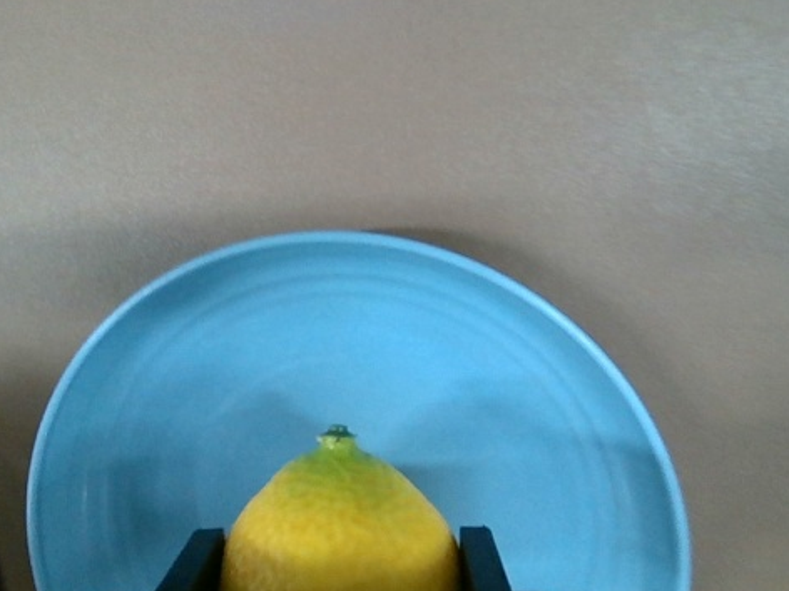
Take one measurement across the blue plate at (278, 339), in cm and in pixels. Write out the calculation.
Real size: about 17.3 cm
Opposite edges: (37, 437), (657, 433)
Size in the image = sqrt((657 - 37)^2 + (437 - 433)^2) = 620 px
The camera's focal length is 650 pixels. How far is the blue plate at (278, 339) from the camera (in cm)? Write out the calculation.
Distance from the camera = focal length * real size / size in the image = 650 * 17.3 / 620 = 18.1 cm
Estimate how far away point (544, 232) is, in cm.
18.7
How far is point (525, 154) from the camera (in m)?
0.184
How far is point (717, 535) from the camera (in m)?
0.195
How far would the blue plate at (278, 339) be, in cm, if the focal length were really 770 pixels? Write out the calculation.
Distance from the camera = focal length * real size / size in the image = 770 * 17.3 / 620 = 21.5 cm
